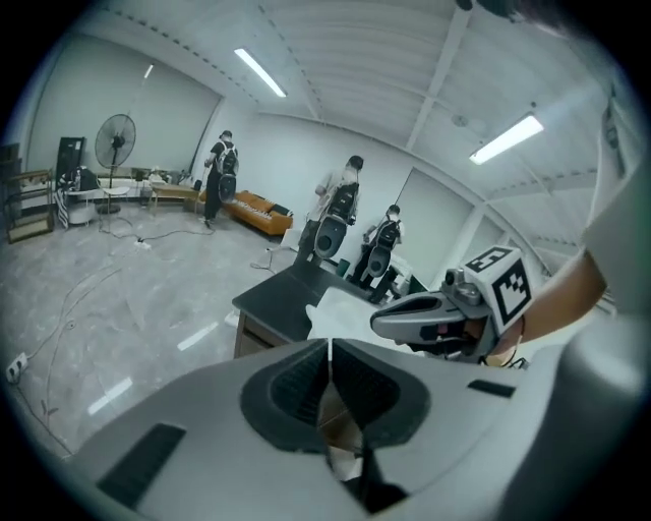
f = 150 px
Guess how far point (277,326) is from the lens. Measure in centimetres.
34 centimetres.

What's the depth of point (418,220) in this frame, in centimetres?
284 centimetres.

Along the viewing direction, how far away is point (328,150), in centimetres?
288 centimetres.

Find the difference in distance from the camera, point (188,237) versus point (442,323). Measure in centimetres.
161 centimetres.

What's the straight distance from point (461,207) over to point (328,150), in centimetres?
309 centimetres.

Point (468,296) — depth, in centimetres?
13 centimetres.

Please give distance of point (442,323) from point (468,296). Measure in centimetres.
4 centimetres.

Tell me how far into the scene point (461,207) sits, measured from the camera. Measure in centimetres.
254 centimetres.

